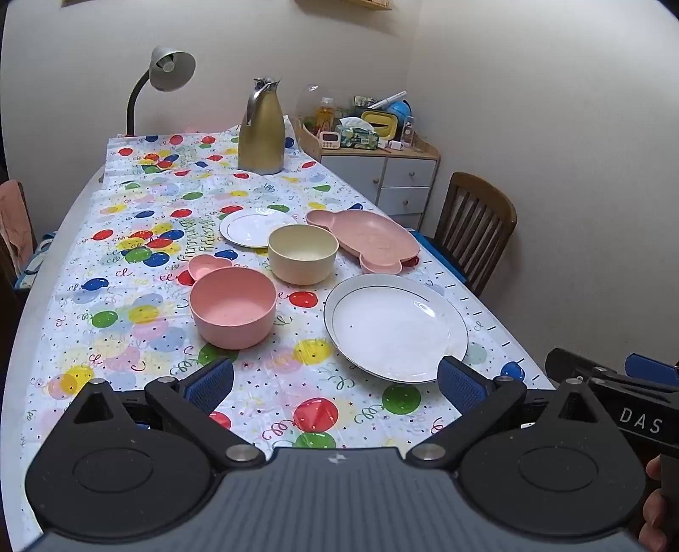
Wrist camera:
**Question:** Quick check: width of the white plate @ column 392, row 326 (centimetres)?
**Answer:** 19.6

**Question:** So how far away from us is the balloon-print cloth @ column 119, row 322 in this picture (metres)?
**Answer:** 0.364

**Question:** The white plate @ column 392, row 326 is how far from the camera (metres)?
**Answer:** 0.443

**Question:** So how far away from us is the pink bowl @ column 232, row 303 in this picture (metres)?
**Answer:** 0.422

